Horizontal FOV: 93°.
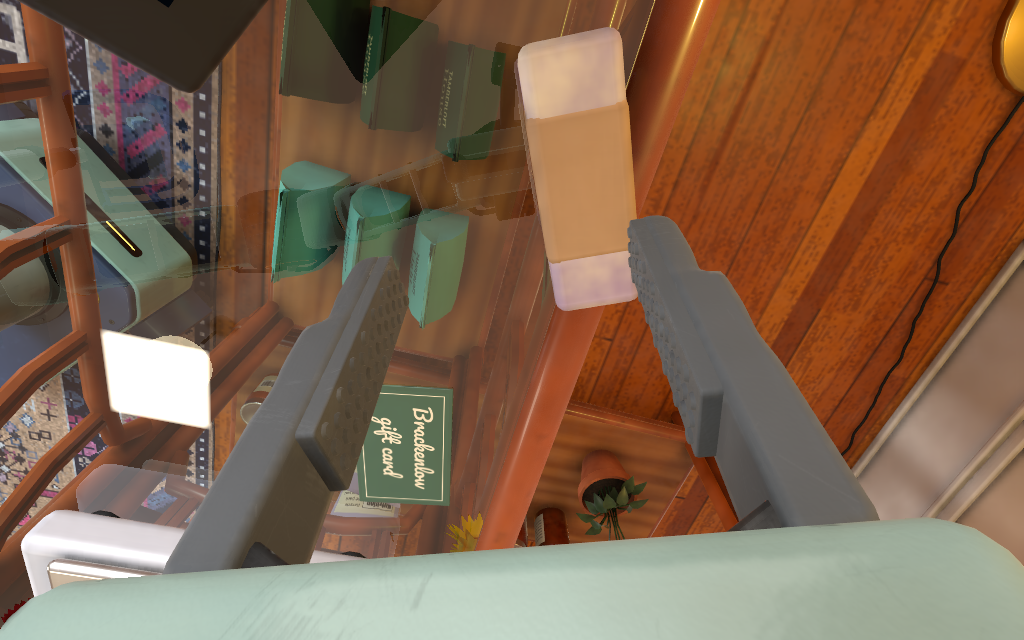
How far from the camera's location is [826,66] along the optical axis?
829 millimetres

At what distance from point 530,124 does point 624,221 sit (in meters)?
0.042

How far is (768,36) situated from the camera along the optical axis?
809 millimetres

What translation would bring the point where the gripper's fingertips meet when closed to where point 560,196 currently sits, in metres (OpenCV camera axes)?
(0.015, -0.020, 0.020)

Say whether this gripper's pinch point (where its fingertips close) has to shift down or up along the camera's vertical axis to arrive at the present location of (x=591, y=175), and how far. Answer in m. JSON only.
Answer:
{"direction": "up", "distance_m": 0.026}

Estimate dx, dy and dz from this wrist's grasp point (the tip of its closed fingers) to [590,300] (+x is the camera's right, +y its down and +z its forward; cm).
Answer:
(2.7, 1.2, 3.6)

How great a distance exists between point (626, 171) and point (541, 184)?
1.04 inches

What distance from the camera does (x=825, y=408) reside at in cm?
115.0

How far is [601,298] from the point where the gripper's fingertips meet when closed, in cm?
4.9

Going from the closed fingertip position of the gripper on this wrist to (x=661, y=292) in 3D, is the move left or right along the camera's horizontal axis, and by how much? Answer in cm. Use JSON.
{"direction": "right", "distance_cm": 2.8}

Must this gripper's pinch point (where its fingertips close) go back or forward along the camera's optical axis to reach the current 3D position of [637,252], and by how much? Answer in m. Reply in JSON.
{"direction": "back", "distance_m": 0.021}

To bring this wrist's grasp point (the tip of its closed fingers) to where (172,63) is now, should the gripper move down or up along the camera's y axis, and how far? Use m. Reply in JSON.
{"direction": "up", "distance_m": 0.040}

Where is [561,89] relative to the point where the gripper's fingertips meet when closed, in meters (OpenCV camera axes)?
(0.014, -0.048, 0.007)

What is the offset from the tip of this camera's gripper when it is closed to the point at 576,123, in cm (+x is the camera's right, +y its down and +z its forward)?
(1.9, -3.9, 1.1)

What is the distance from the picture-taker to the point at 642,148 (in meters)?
0.205

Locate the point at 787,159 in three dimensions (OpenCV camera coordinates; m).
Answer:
(0.506, -0.295, 0.897)

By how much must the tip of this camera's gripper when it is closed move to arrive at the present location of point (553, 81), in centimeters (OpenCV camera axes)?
(1.2, -5.0, 0.6)

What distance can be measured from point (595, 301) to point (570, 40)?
8.0 centimetres

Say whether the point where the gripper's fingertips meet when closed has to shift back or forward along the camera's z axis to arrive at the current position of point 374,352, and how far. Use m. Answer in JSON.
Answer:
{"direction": "back", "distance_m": 0.028}

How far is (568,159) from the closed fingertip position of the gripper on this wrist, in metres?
0.038
